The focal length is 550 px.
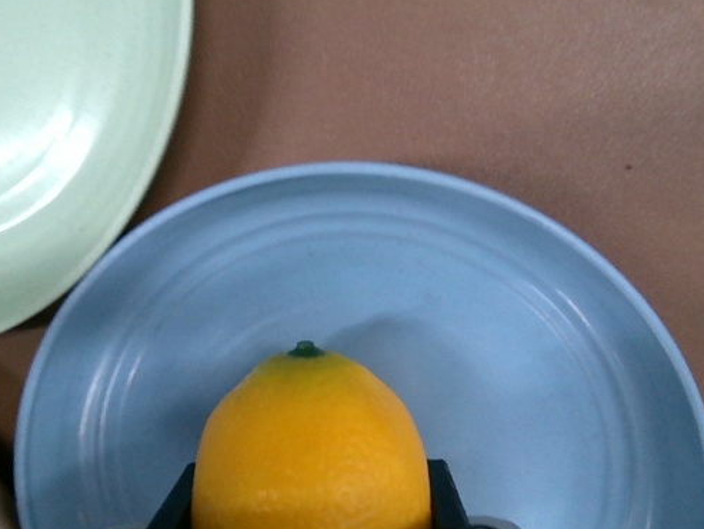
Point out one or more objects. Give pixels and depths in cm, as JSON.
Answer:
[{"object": "blue plate", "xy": [564, 368], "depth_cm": 15.0}, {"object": "lemon", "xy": [309, 489], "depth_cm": 11.2}]

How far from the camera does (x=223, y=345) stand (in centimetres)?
16.1

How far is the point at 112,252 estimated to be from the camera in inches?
5.42

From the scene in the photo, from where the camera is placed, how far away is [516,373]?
15.4 cm

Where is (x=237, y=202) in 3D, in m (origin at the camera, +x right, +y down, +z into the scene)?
(-0.029, -0.016, 0.141)

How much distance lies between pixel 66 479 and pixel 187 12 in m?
0.134

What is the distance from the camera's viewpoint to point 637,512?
0.491 feet

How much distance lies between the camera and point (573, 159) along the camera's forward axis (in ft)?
0.502

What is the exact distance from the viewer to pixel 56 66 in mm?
151

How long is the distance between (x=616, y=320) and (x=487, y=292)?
33mm

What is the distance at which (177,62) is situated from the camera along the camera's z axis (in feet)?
0.429

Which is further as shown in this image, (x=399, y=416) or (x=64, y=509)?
(x=64, y=509)

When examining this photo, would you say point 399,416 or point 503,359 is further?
point 503,359

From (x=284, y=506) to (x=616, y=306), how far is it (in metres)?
0.094

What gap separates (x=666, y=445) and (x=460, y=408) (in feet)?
0.177

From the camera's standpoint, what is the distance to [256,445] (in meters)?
0.120

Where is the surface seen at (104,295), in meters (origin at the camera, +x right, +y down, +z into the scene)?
(-0.065, 0.008, 0.144)
